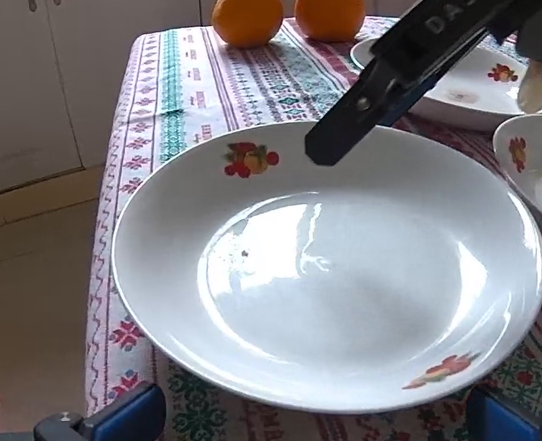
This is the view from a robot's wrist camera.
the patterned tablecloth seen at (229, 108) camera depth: 35.9 centimeters
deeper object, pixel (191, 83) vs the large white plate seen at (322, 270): Pixel (191, 83)
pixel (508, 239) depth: 18.5 centimeters
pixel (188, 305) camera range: 18.5 centimeters
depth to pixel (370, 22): 61.0 centimeters
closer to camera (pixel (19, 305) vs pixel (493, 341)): Pixel (493, 341)
